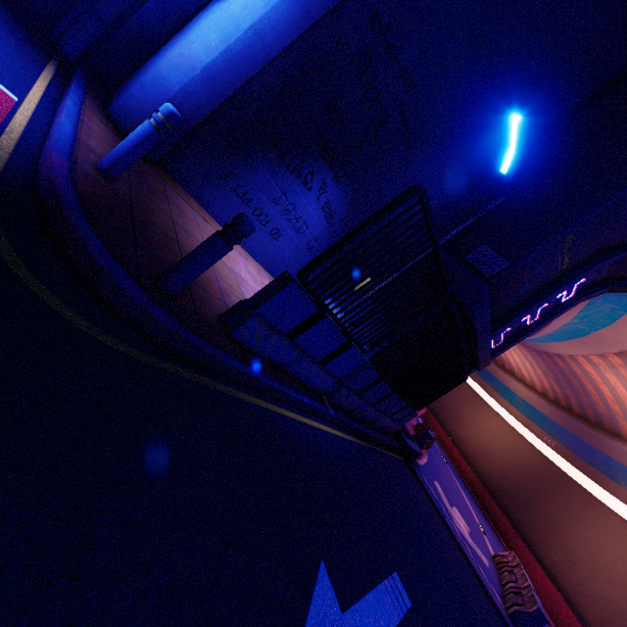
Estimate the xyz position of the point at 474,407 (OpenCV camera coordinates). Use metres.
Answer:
(20.40, 11.84, 39.69)

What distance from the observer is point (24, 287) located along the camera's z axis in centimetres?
198

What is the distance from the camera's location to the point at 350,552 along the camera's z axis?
11.1 ft

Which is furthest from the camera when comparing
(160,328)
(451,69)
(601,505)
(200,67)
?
(601,505)

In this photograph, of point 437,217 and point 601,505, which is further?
point 601,505

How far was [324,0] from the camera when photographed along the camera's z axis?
4949mm

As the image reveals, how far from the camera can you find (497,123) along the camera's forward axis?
8.39m

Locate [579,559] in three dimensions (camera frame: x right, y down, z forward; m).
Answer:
(17.41, 16.12, 20.52)

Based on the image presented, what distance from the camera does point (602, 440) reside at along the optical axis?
24.2m

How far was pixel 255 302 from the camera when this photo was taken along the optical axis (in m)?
3.77

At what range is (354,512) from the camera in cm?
412

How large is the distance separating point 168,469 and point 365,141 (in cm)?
750

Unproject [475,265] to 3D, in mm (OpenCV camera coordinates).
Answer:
(4344, -1273, 8398)

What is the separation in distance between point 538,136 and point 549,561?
27.3m

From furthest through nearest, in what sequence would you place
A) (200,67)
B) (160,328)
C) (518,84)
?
(518,84) > (200,67) > (160,328)

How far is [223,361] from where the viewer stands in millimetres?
3207

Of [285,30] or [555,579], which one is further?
[555,579]

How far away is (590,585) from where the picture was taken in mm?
18750

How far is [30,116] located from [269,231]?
4.87m

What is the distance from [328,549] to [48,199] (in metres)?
4.02

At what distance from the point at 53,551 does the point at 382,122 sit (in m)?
8.26

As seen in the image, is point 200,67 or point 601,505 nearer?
point 200,67

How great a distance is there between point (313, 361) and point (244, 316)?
1.55 m
